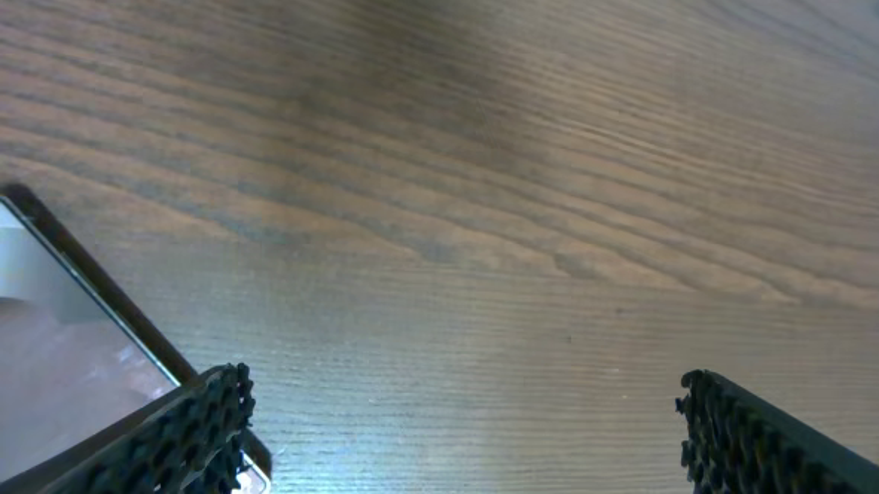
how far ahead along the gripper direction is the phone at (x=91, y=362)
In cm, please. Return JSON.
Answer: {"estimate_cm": 7.8}
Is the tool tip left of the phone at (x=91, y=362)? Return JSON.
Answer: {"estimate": false}
